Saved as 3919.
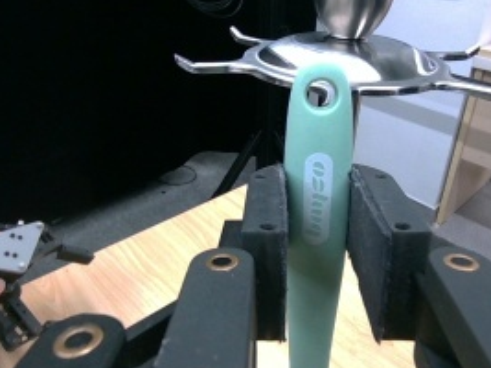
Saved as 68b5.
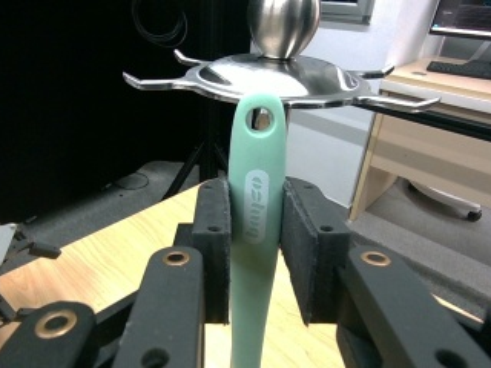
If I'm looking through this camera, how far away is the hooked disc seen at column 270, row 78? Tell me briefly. Maybe 0.13 m.
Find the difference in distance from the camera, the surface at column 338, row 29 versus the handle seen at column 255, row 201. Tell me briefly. 1.33 m more distance.
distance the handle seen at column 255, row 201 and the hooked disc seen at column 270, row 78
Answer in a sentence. It's about 0.06 m.
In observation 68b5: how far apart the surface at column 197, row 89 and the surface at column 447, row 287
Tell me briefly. About 1.59 m, straight-line.
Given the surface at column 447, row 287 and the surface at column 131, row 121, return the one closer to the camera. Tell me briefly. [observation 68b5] The surface at column 447, row 287, it seems.
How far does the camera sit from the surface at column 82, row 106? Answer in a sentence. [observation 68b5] It's roughly 1.50 m from the lens.
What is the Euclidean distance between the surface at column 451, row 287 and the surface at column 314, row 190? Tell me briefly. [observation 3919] 0.04 m or so.
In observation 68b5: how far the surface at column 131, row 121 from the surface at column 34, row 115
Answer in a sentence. They're about 0.49 m apart.
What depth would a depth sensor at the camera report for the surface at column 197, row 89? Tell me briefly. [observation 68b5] Somewhere near 0.14 m.
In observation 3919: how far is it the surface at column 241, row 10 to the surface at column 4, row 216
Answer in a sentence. That's roughly 1.24 m.
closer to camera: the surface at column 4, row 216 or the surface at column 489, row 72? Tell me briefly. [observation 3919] The surface at column 489, row 72, it seems.
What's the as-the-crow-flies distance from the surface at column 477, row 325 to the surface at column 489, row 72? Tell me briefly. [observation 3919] About 1.50 m, straight-line.
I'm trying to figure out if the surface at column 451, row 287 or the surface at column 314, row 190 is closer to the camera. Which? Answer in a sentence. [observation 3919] That would be the surface at column 451, row 287.
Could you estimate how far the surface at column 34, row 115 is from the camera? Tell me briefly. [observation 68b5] 1.35 m.
